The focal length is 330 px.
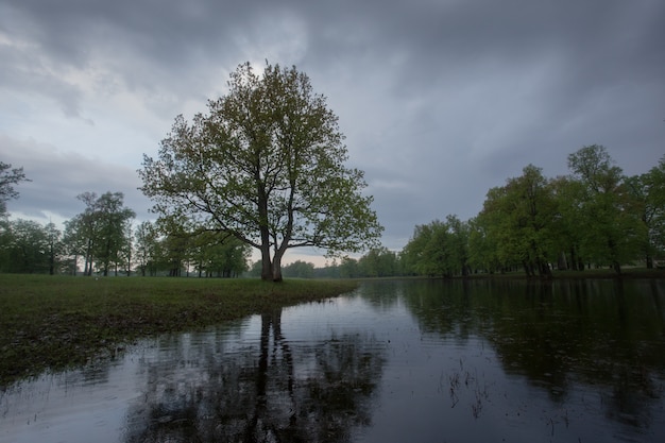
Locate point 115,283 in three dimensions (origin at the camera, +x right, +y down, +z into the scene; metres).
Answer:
(-19.22, 5.45, 29.44)

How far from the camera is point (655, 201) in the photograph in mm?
50219

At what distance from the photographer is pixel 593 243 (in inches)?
2064

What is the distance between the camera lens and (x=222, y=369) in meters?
9.28

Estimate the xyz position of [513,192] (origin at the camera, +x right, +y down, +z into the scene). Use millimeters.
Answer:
(32122, -5087, 59000)

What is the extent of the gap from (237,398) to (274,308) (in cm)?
1692

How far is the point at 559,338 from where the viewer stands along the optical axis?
1253 cm

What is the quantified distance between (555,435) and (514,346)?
6627 mm

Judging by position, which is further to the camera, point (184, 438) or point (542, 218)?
point (542, 218)

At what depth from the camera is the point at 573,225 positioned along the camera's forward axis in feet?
180

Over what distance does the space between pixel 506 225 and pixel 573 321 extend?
48.1 m

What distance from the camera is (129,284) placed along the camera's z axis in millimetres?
28359

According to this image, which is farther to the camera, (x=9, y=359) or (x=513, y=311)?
(x=513, y=311)

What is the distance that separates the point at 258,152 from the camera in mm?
31484

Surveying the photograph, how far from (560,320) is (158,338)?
18530 mm

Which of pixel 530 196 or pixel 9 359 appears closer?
pixel 9 359

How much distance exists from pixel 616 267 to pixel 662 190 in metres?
12.9

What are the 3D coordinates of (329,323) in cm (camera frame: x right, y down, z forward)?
(-14, 541, 1766)

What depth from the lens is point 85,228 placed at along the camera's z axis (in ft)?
239

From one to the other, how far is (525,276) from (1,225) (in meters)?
113

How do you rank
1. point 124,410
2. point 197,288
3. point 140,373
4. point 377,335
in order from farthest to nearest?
point 197,288 → point 377,335 → point 140,373 → point 124,410

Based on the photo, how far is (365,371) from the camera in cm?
923

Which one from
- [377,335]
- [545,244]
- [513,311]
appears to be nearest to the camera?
[377,335]
